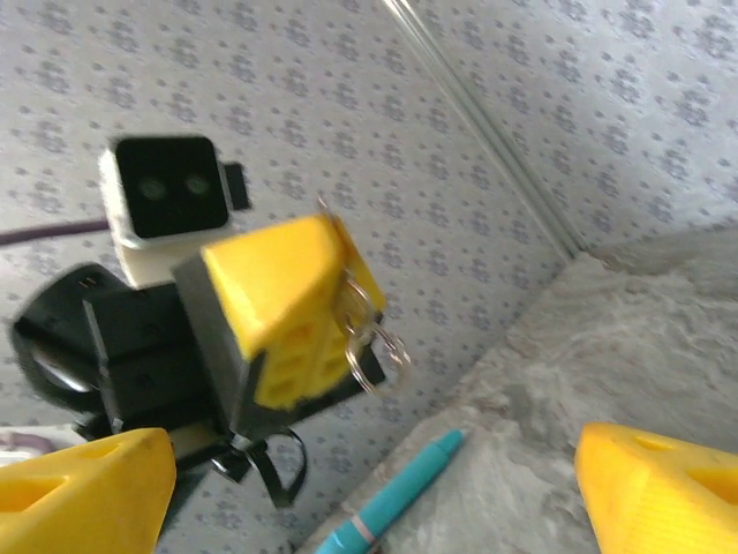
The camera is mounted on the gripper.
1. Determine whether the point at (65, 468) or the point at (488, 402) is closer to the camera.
The point at (65, 468)
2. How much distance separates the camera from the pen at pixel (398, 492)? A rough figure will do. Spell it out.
Fifty-six centimetres
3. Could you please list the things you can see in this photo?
I can see a teal pen, a yellow and black device with metal rings, a small square camera-like device with a cable, and yellow gripper fingers.
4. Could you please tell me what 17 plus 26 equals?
It equals 43.
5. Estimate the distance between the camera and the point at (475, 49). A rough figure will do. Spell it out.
Seventy-five centimetres
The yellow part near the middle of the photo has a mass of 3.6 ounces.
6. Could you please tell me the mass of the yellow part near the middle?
3.6 ounces
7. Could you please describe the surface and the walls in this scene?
There is a grey, marbled-looking surface beside walls covered in a pale pattern with small purplish-grey motifs.
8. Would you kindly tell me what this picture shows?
It shows a tilted, close-up view from a gripper, with a yellow and black device carrying metal rings, a square black-faced device beside it, and a teal pen lying nearby.
